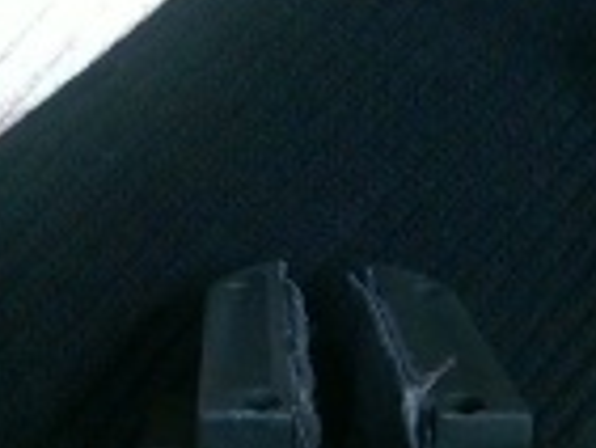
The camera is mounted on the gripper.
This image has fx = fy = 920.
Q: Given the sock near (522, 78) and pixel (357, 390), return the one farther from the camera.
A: the sock near (522, 78)
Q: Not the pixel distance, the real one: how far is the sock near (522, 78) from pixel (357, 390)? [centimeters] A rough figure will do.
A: about 5 cm
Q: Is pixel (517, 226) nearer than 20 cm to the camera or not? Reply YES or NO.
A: YES
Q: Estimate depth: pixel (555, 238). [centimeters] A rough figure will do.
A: about 11 cm
